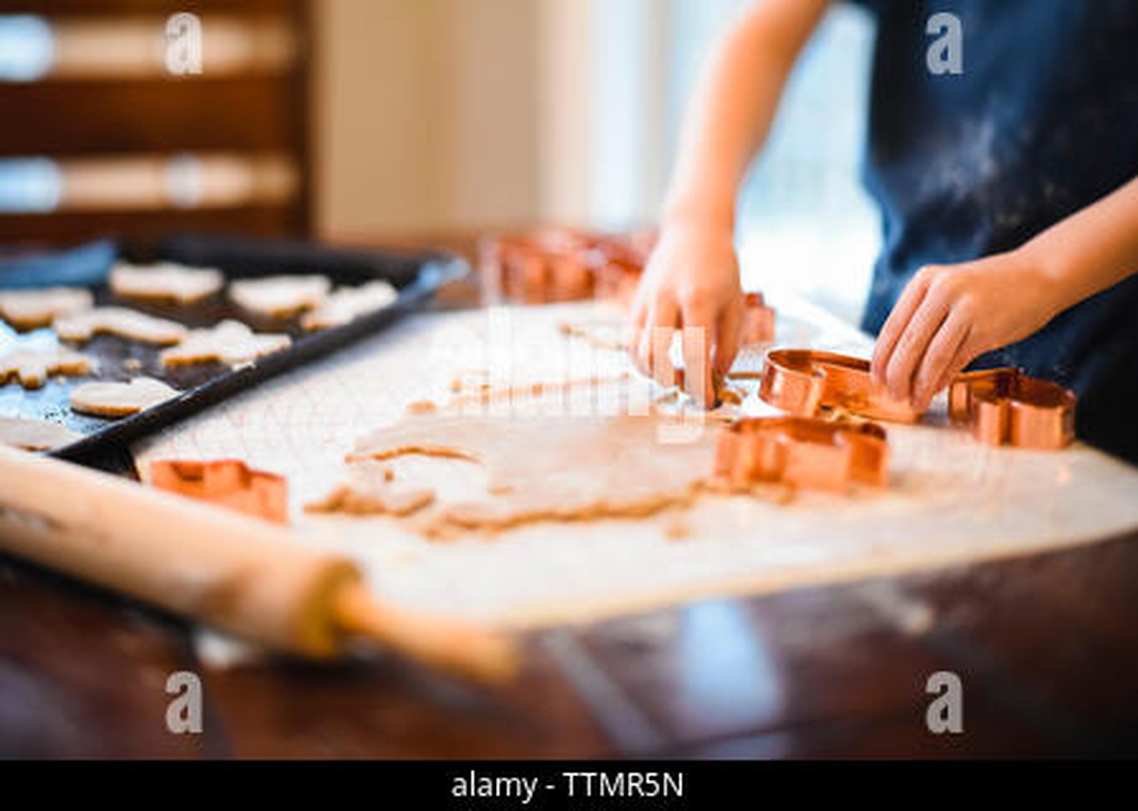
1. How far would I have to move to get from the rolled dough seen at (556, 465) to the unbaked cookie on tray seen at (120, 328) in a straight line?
Roughly 14.8 inches
